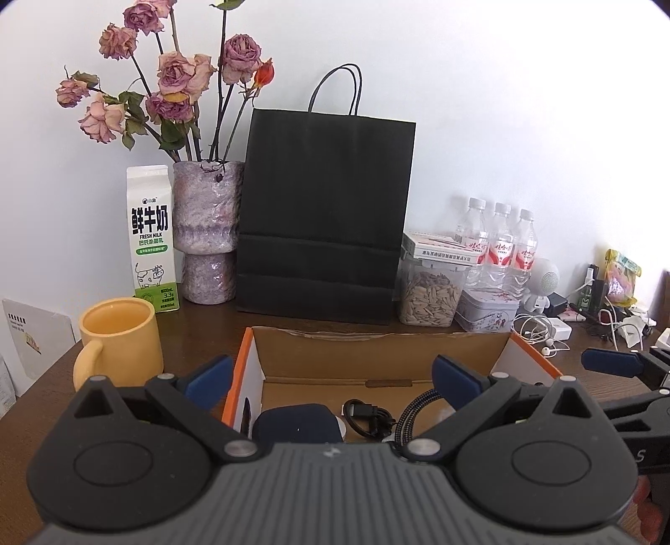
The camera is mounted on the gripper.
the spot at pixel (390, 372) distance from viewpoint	35 cm.
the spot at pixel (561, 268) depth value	61 cm.
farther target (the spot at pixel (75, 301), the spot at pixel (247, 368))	The spot at pixel (75, 301).
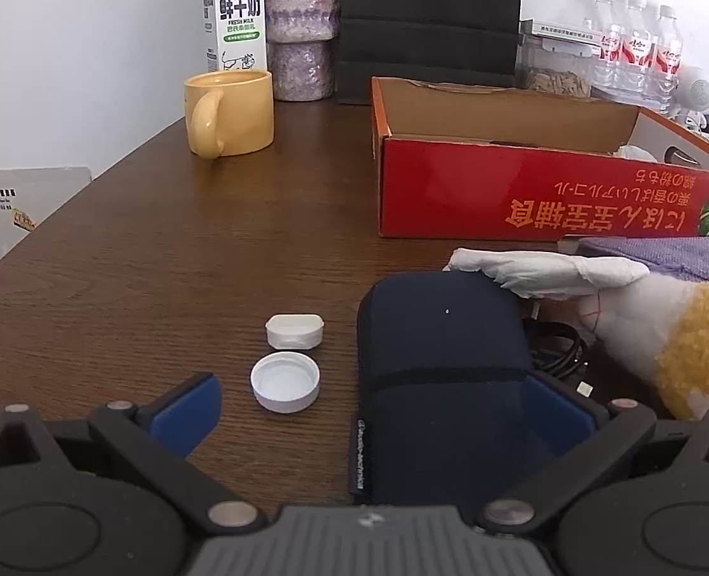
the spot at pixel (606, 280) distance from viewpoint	19 cm.
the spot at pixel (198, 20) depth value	69 cm.
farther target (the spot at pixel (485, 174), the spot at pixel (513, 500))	The spot at pixel (485, 174).
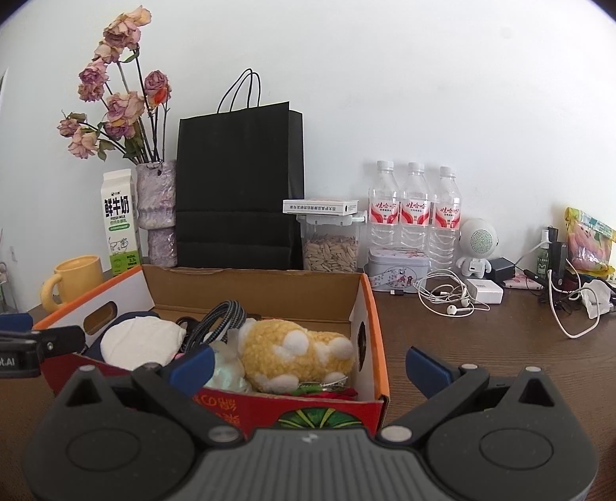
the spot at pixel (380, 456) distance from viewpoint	4 cm.
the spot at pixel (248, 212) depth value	54 cm.
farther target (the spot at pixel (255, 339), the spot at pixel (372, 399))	The spot at pixel (255, 339).
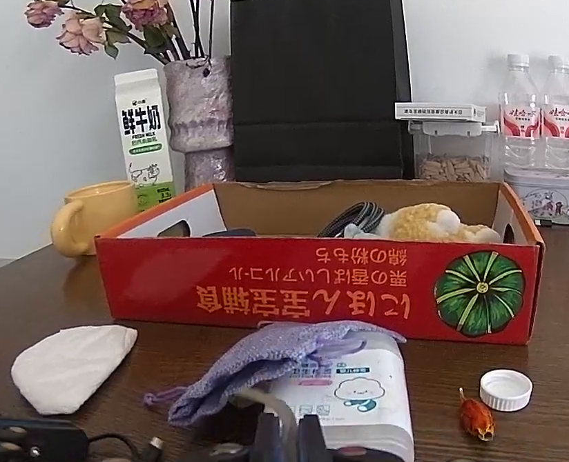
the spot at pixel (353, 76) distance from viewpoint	68 cm.
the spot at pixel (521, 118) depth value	66 cm.
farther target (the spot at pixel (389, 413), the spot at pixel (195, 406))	The spot at pixel (195, 406).
